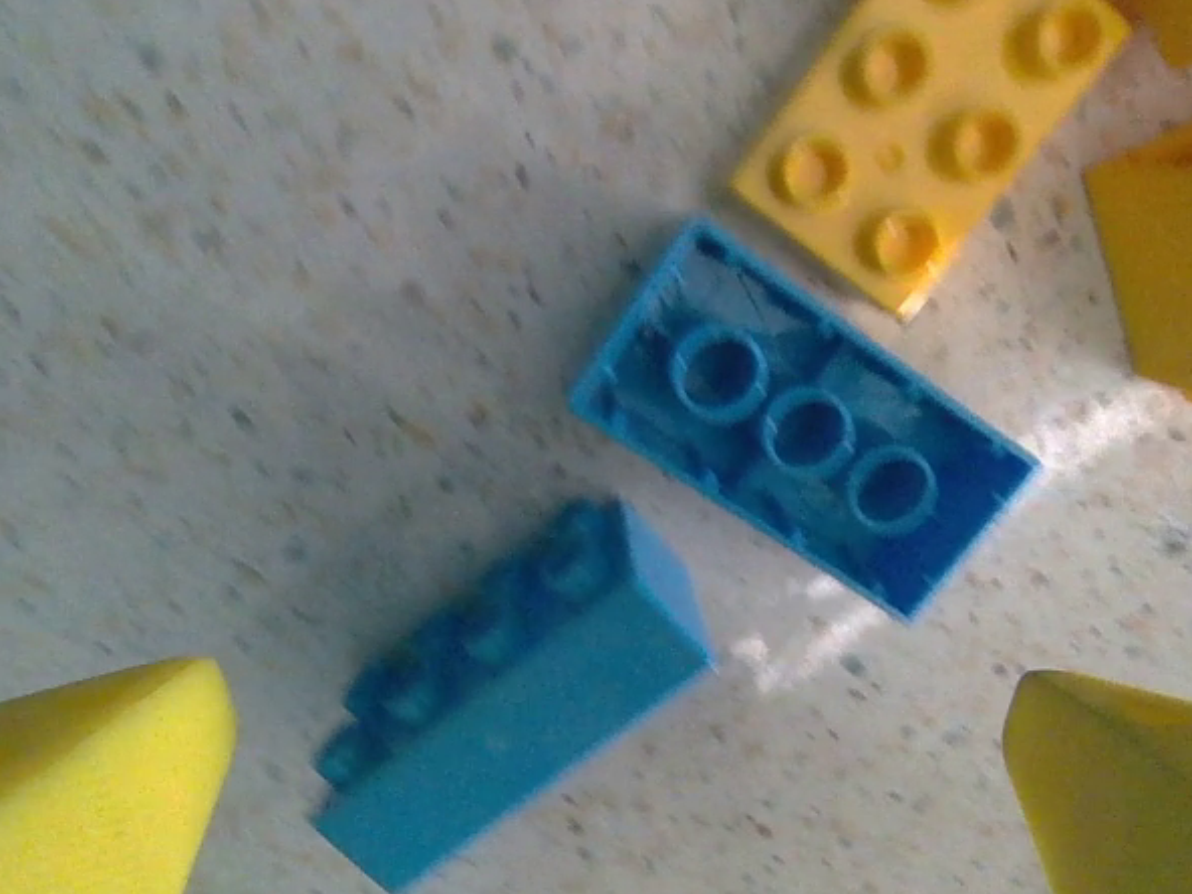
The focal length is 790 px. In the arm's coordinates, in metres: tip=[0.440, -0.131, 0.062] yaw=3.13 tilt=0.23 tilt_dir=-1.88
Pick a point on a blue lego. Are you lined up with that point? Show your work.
Blue lego: pixel (576, 635)
Going straight down, the gripper lands at: (609, 638)
Gap right in the image ≈ -0.005 m
Gap up in the image ≈ 0.000 m
Image right, in the arm's axes = (cos(yaw), sin(yaw)) = (cos(3.13), sin(3.13)) = (-1.000, 0.012)
Image up, in the arm's axes = (-sin(yaw), cos(yaw)) = (-0.012, -1.000)
Move = gap right * image right + gap up * image up = -0.005 * (-1.000, 0.012) + 0.000 * (-0.012, -1.000) = (0.005, 0.000) m
Target = tip + move = (0.440, -0.131) + (0.005, 0.000) = (0.445, -0.131) m
Length of the move = sqrt(0.005^2 + 0.000^2) = 0.005 m
Lined up (within 0.02 m)? 0.005 < 0.02, so yes
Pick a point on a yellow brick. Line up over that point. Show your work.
Yellow brick: pixel (975, 41)
Going straight down, the gripper lands at: (609, 638)
Gap right in the image ≈ 0.048 m
Gap up in the image ≈ 0.079 m
Image right, in the arm's axes = (cos(yaw), sin(yaw)) = (cos(3.13), sin(3.13)) = (-1.000, 0.012)
Image up, in the arm's axes = (-sin(yaw), cos(yaw)) = (-0.012, -1.000)
Move = gap right * image right + gap up * image up = 0.048 * (-1.000, 0.012) + 0.079 * (-0.012, -1.000) = (-0.049, -0.078) m
Target = tip + move = (0.440, -0.131) + (-0.049, -0.078) = (0.391, -0.209) m
Length of the move = sqrt((-0.049)^2 + (-0.078)^2) = 0.092 m
Already lined up (within 0.02 m)? 0.092 >= 0.02, so no
